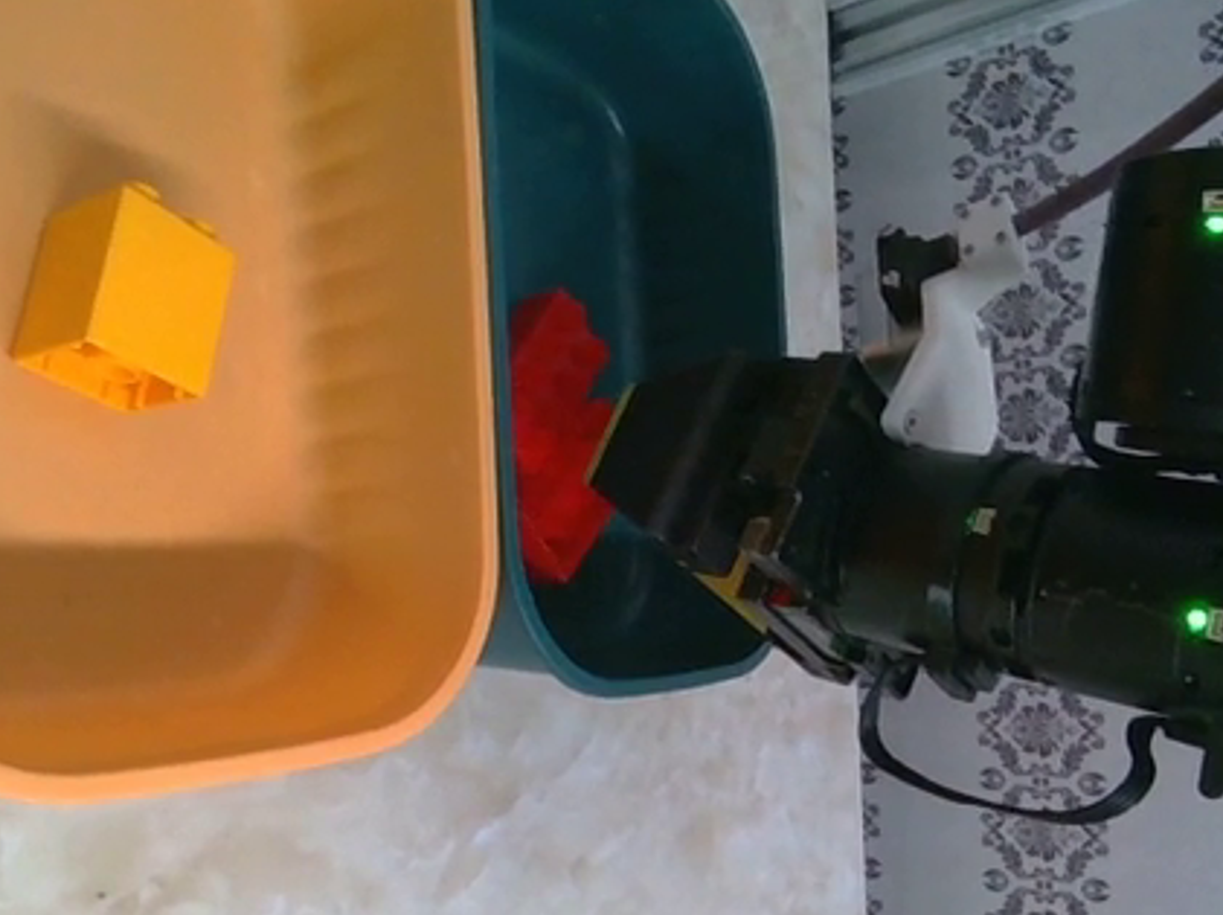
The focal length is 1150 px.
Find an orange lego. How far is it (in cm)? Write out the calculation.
Position in the image: (129, 283)
Edges: (101, 401), (156, 193)
Apparent size = sqrt((156 - 101)^2 + (401 - 193)^2) = 215 px
Real size ≈ 5.2 cm
Distance = focal length * real size / apparent size = 1150 * 5.2 / 215 = 27.8 cm
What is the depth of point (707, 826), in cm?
50.3
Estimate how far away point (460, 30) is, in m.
0.30
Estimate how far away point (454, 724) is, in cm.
38.2
